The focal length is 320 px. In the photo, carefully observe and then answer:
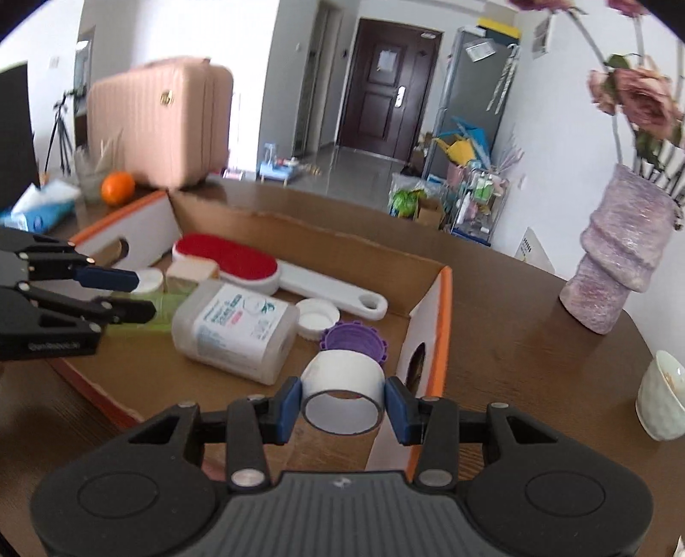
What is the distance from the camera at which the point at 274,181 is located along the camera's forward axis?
279.0 centimetres

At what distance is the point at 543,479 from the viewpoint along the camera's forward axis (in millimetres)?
49

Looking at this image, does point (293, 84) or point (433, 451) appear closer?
point (433, 451)

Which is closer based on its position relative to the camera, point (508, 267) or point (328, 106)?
point (508, 267)

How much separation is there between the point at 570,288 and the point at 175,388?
1.692 feet

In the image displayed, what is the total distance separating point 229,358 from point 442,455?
0.567 ft

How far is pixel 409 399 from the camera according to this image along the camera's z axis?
0.107 meters

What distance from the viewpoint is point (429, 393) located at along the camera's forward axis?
0.165 metres

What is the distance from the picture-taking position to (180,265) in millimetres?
257

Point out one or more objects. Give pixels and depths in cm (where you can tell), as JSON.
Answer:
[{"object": "white bowl", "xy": [662, 394]}, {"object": "tissue pack", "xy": [39, 208]}, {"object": "purple vase", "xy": [617, 257]}, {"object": "white tape roll", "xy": [343, 386], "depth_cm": 12.4}]

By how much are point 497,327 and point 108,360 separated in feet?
1.288

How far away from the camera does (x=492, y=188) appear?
158.8 cm

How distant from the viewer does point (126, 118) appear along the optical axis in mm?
389

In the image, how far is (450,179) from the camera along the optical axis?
2377mm

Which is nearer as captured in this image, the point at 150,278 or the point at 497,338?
the point at 150,278

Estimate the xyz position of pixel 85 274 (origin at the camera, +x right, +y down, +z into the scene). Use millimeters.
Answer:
(-196, -27, 181)

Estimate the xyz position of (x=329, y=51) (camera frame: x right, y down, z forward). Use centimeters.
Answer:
(-18.4, -314.9, 295.0)

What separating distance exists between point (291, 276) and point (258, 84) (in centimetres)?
268.7
